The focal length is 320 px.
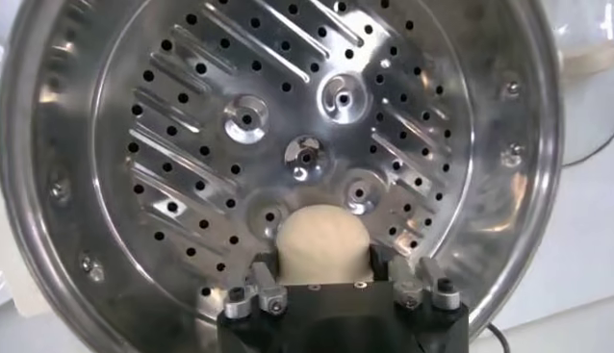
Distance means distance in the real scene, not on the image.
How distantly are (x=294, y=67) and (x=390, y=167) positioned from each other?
10.5 centimetres

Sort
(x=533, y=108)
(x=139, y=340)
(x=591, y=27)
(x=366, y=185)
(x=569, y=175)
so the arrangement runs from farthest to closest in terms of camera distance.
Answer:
(x=569, y=175)
(x=591, y=27)
(x=366, y=185)
(x=533, y=108)
(x=139, y=340)

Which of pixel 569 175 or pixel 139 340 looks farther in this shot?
pixel 569 175

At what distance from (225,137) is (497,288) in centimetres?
20.8

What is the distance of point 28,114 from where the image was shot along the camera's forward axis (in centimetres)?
14.1

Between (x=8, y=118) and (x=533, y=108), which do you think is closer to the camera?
(x=8, y=118)

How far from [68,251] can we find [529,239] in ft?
0.89

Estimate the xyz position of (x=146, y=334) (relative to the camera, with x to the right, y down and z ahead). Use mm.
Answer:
(-96, 94, 186)

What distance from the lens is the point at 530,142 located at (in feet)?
0.68

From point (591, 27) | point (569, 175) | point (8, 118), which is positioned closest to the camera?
point (8, 118)

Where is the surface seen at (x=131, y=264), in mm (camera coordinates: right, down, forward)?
(-117, 59, 209)

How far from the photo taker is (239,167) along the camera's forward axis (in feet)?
0.75

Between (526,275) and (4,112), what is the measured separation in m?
0.62

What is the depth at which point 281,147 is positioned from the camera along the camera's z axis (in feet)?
0.76

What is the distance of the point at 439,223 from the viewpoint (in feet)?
0.87

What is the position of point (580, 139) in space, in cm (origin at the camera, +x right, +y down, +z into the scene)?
(39.6, -5.3, 45.2)

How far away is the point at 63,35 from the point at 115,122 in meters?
0.06

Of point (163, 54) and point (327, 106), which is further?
point (327, 106)

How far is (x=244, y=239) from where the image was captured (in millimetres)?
243

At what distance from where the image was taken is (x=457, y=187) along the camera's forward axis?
26.2cm

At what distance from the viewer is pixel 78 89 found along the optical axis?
0.582 ft

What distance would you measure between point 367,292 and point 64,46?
0.19 meters

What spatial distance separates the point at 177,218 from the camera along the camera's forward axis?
223 millimetres
